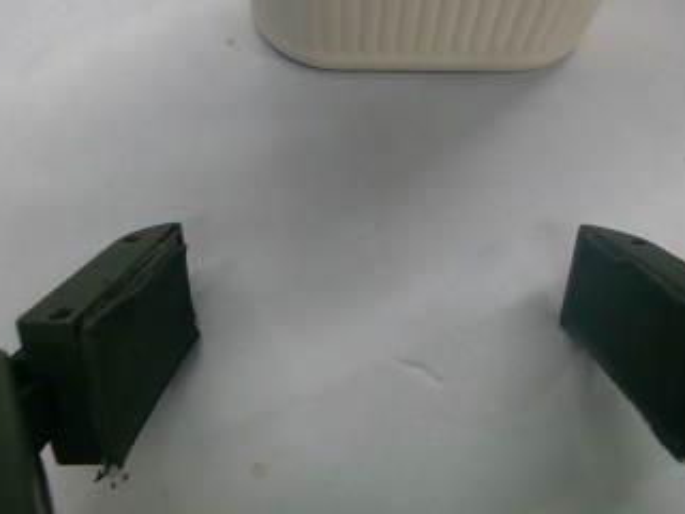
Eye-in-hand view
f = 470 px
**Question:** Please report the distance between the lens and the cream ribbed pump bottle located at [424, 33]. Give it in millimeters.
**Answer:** 121

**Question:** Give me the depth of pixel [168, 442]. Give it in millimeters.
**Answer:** 92

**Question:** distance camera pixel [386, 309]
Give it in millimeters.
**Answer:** 103

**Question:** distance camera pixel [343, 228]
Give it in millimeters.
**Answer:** 112

